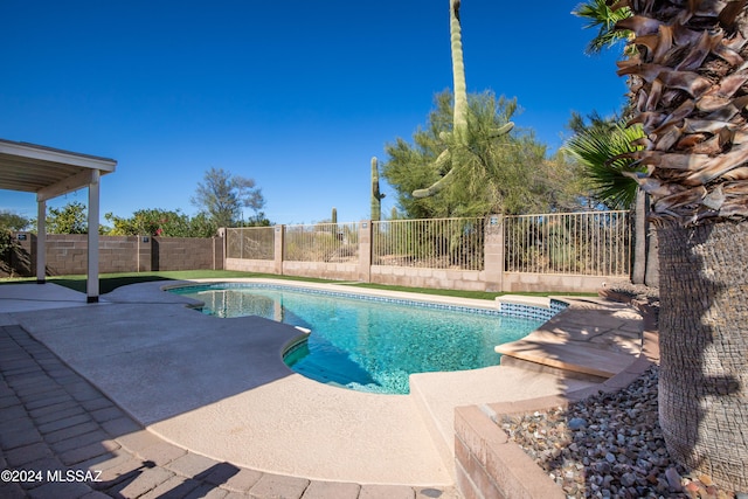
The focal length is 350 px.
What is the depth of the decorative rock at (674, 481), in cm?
137.7
